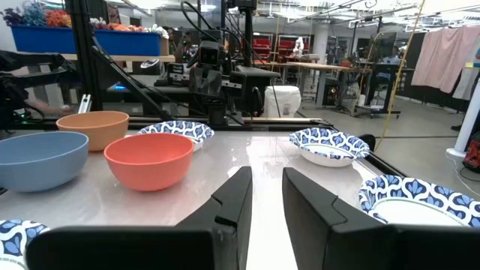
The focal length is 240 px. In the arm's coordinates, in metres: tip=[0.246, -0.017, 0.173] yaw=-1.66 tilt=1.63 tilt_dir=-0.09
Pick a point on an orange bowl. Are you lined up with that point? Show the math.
Orange bowl: at (155, 164)
Going straight down, the gripper lands: below the image
Error right in the image ≈ -0.147 m
Error up in the image ≈ 0.258 m
Image right, in the arm's axes = (cos(yaw), sin(yaw)) = (cos(-1.66), sin(-1.66)) = (-0.089, -0.996)
Image up, in the arm's axes = (-sin(yaw), cos(yaw)) = (0.996, -0.089)
Move = error right × image right + error up × image up = -0.147 × (-0.089, -0.996) + 0.258 × (0.996, -0.089) = (0.270, 0.123) m
Target = tip + move = (0.246, -0.017) + (0.270, 0.123) = (0.516, 0.106) m
Distance to move = √(0.270² + 0.123²) = 0.297 m
Lined up (within 0.02 m)? 0.297 ≥ 0.02, so no
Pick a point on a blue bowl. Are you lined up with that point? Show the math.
Blue bowl: at (25, 167)
Going straight down, the gripper lands: below the image
Error right in the image ≈ -0.345 m
Error up in the image ≈ 0.245 m
Image right, in the arm's axes = (cos(yaw), sin(yaw)) = (cos(-1.66), sin(-1.66)) = (-0.089, -0.996)
Image up, in the arm's axes = (-sin(yaw), cos(yaw)) = (0.996, -0.089)
Move = error right × image right + error up × image up = -0.345 × (-0.089, -0.996) + 0.245 × (0.996, -0.089) = (0.275, 0.322) m
Target = tip + move = (0.246, -0.017) + (0.275, 0.322) = (0.521, 0.305) m
Distance to move = √(0.275² + 0.322²) = 0.423 m
Lined up (within 0.02 m)? 0.423 ≥ 0.02, so no
